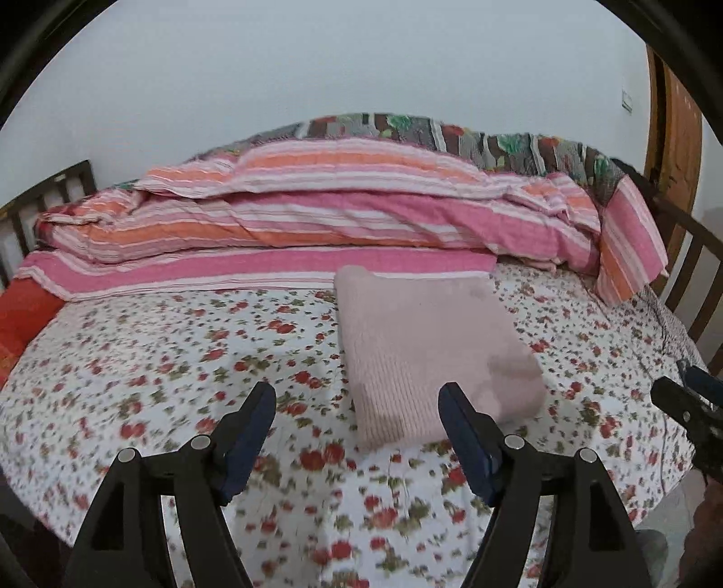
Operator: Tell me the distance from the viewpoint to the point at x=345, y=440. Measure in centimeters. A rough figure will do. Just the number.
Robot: 24
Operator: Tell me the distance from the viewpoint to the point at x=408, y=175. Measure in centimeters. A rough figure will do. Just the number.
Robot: 45
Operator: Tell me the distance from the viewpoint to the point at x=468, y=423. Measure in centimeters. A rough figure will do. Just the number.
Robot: 8
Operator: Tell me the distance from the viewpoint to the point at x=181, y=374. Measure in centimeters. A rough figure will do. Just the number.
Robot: 30
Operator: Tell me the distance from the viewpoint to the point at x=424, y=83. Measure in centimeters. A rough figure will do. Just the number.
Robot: 50
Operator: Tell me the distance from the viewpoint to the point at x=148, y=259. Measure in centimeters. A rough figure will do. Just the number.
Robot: 50
